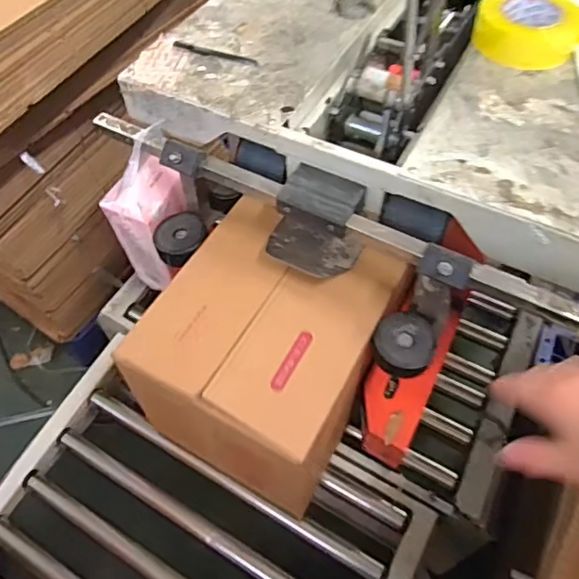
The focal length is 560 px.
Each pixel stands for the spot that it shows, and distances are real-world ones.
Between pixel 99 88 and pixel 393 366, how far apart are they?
0.735 meters

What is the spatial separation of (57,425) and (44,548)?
0.180 metres

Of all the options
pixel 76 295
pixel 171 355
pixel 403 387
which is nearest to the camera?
pixel 171 355

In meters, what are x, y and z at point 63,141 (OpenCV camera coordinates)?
(-0.422, -0.279, 1.011)

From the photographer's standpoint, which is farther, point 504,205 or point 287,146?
point 287,146

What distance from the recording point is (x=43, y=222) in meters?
1.088

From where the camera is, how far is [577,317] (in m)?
0.591

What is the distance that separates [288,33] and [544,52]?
0.361 m

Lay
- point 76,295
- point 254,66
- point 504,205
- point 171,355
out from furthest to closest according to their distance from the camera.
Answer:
point 76,295 > point 254,66 > point 171,355 > point 504,205

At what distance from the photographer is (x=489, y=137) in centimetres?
66.6

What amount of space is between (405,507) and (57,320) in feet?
2.789

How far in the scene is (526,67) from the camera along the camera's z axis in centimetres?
74.3

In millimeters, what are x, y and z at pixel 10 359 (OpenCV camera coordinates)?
(-718, 171, 1464)

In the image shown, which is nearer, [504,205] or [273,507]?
[504,205]

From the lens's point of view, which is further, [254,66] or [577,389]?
[254,66]

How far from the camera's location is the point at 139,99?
76.6 centimetres

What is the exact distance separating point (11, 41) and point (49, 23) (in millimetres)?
68

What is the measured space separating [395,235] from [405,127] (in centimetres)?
18.3

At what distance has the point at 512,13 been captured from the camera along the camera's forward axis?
2.544 feet

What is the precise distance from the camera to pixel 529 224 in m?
0.595

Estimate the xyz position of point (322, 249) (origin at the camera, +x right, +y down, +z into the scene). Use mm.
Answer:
(44, -57, 742)

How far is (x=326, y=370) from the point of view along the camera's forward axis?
0.658 m

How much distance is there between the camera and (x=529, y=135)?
0.663m
